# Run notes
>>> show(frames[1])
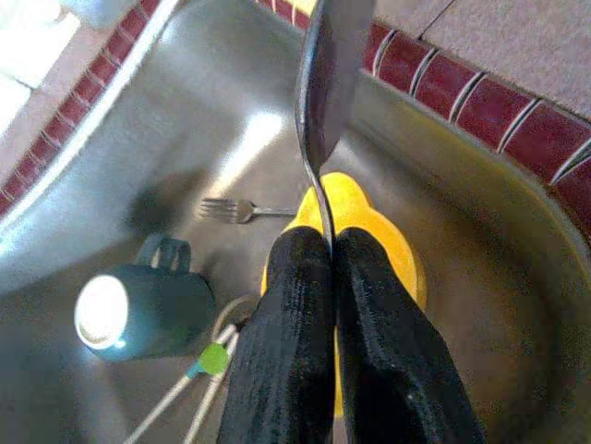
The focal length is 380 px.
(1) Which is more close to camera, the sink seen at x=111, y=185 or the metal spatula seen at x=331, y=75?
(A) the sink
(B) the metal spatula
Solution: (B)
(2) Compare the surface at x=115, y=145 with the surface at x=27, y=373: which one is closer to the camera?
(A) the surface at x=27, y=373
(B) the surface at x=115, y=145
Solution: (B)
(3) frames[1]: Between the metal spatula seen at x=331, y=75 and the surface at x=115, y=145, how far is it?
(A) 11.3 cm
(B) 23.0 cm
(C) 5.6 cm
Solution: (B)
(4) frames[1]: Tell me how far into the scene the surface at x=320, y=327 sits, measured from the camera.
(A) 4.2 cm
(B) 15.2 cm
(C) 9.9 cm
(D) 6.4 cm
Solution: (D)
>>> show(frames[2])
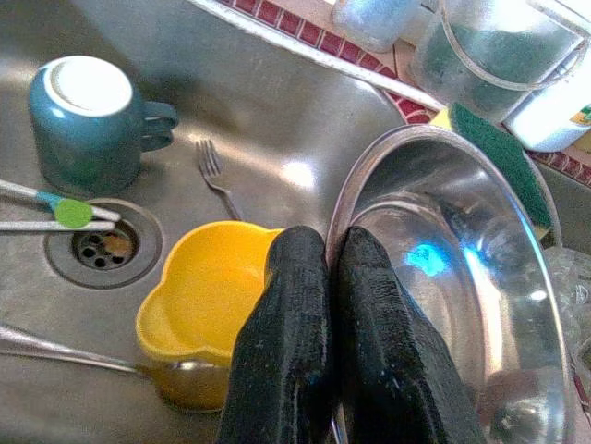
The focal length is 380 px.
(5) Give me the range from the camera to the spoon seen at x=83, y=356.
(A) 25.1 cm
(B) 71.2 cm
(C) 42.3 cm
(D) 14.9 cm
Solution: (A)
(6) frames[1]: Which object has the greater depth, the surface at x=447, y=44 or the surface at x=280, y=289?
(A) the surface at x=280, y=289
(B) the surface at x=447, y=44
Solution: (B)
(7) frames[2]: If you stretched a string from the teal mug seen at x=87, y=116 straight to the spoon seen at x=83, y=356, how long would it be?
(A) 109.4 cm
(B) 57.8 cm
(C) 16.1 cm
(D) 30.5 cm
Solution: (C)
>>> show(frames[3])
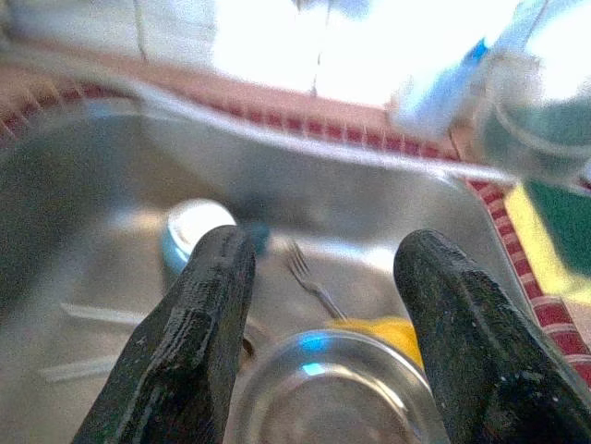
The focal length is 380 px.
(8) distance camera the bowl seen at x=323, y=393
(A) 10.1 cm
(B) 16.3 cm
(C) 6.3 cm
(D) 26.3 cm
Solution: (D)
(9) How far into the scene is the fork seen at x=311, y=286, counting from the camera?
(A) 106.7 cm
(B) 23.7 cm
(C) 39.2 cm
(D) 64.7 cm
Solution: (C)
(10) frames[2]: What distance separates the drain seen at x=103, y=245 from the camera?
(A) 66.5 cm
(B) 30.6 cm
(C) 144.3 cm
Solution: (B)
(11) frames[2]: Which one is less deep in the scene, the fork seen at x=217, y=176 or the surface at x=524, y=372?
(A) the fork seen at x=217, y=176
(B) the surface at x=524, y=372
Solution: (B)
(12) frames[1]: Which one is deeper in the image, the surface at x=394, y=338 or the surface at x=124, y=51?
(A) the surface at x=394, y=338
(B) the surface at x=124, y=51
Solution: (B)
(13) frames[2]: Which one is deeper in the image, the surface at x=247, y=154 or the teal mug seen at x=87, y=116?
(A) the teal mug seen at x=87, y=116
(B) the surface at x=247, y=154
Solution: (B)
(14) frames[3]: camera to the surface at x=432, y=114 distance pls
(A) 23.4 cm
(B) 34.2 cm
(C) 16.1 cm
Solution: (B)
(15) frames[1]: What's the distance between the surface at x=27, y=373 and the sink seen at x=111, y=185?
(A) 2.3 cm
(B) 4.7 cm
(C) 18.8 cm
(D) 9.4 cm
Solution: (C)
